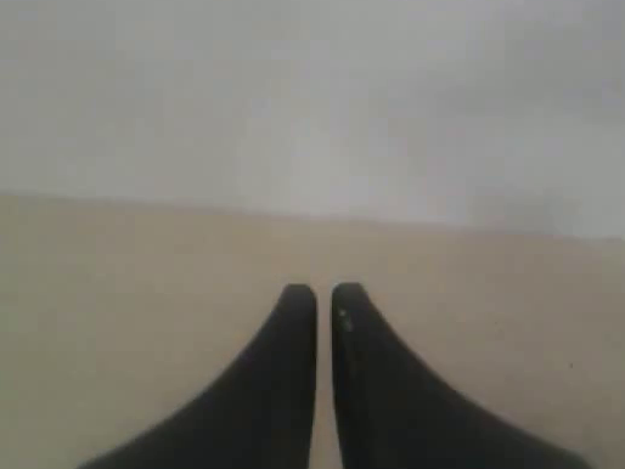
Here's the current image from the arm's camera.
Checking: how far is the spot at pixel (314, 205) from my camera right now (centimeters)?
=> 60.8 centimeters
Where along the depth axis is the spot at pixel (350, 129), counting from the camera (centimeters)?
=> 55.7 centimeters
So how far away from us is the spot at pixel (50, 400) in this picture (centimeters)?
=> 41.1 centimeters
